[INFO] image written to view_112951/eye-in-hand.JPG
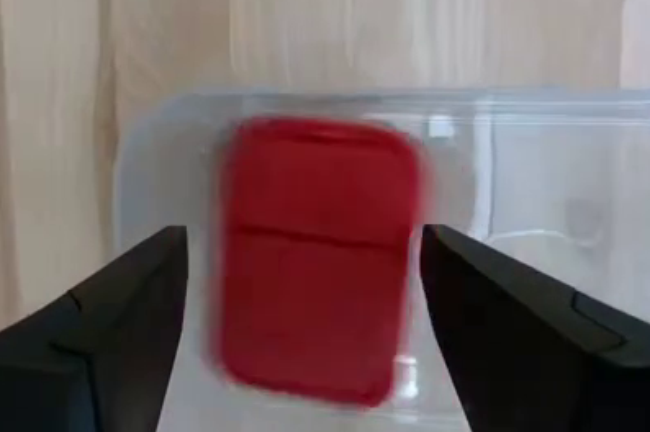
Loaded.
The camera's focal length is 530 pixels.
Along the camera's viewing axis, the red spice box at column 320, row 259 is 120 millimetres out.
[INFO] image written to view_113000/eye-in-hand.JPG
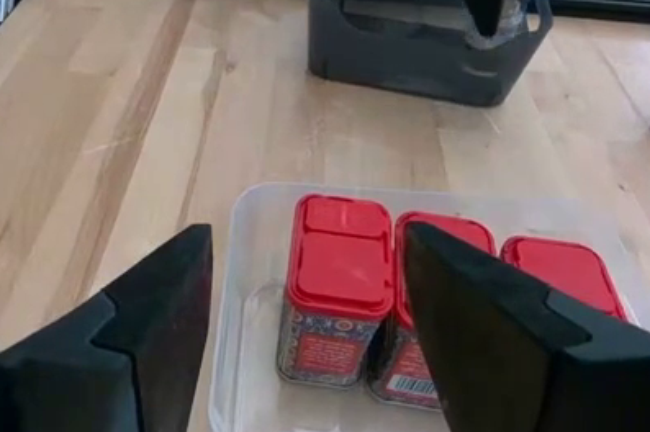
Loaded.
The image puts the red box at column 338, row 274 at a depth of 237 millimetres.
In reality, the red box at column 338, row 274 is 47 millimetres wide.
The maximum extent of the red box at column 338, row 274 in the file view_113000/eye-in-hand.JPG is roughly 97 millimetres.
